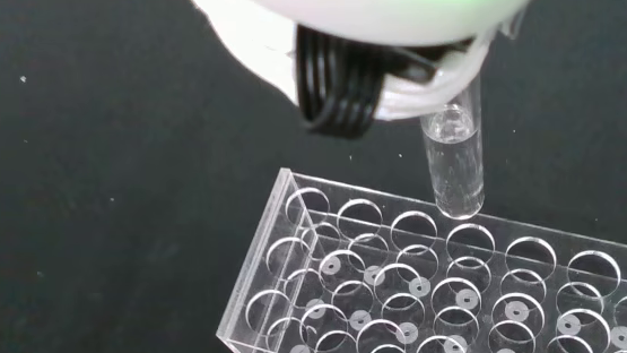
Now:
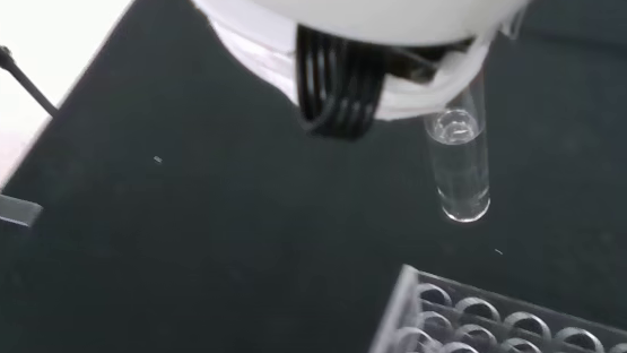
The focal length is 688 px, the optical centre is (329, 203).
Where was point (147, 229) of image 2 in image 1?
[13, 159]
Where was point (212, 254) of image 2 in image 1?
[87, 182]
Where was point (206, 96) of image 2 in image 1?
[78, 10]
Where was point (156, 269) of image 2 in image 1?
[24, 203]
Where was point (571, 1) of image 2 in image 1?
out of view
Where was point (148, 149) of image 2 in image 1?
[13, 72]
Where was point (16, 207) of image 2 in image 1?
out of view
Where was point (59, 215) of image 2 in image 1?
out of view
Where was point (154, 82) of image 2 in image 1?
out of view
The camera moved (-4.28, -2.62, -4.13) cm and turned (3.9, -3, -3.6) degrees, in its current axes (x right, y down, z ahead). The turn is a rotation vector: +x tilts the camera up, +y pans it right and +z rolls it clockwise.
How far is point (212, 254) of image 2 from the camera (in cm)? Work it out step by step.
Same point in image 1: (87, 182)
Lens distortion: small
With the camera's turn undone = (87, 182) rotated by (-3.9, 3, 3.6) degrees = (127, 215)
Shift in x = 127 - 212 = -85 px
Pixels from centre = 127 - 329 = -202 px
Depth = (focal length * move right - pixels from centre * move ahead) / shift = (688 * (-4.28) - (-202) * (-4.13)) / (-85) = (-2944.64 - 834.26) / (-85) = -3778.9 / (-85) = 44.5 cm
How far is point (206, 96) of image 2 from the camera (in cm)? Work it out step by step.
Same point in image 1: (78, 10)
Lens distortion: small
With the camera's turn undone = (78, 10) rotated by (-3.9, 3, 3.6) degrees = (133, 49)
Shift in x = 133 - 206 = -73 px
Pixels from centre = 133 - 329 = -196 px
Depth = (focal length * move right - pixels from centre * move ahead) / shift = (688 * (-4.28) - (-196) * (-4.13)) / (-73) = (-2944.64 - 809.48) / (-73) = -3754.12 / (-73) = 51.4 cm
